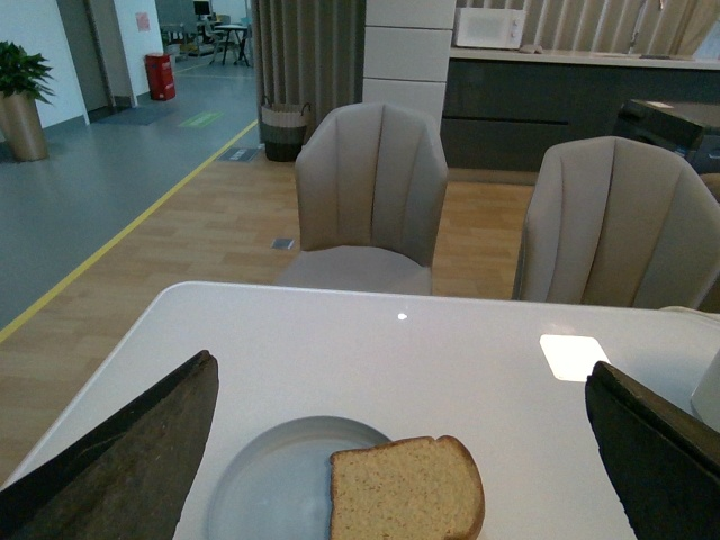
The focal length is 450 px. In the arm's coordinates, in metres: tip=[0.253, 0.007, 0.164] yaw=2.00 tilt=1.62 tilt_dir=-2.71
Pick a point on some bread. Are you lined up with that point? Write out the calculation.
Bread: at (407, 491)
Where the gripper would land if lowered straight down: below the picture
Gap right in the picture: about 0.045 m
Gap up in the picture: about 0.197 m
Picture right, in the arm's axes = (cos(yaw), sin(yaw)) = (cos(2.00), sin(2.00)) = (-0.416, 0.909)
Picture up, in the arm's axes = (-sin(yaw), cos(yaw)) = (-0.909, -0.416)
Move = gap right * picture right + gap up * picture up = 0.045 * (-0.416, 0.909) + 0.197 * (-0.909, -0.416) = (-0.198, -0.041) m
New position = tip + move = (0.253, 0.007) + (-0.198, -0.041) = (0.055, -0.034) m
Length of the move = sqrt((-0.198)^2 + (-0.041)^2) = 0.202 m
Lined up (within 0.02 m)? 0.202 >= 0.02, so no
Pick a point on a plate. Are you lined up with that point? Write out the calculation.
Plate: at (271, 484)
Where the gripper would land if lowered straight down: below the picture
Gap right in the picture: about -0.088 m
Gap up in the picture: about 0.228 m
Picture right, in the arm's axes = (cos(yaw), sin(yaw)) = (cos(2.00), sin(2.00)) = (-0.416, 0.909)
Picture up, in the arm's axes = (-sin(yaw), cos(yaw)) = (-0.909, -0.416)
Move = gap right * picture right + gap up * picture up = -0.088 * (-0.416, 0.909) + 0.228 * (-0.909, -0.416) = (-0.171, -0.175) m
New position = tip + move = (0.253, 0.007) + (-0.171, -0.175) = (0.082, -0.168) m
Length of the move = sqrt((-0.171)^2 + (-0.175)^2) = 0.245 m
Lined up (within 0.02 m)? 0.245 >= 0.02, so no
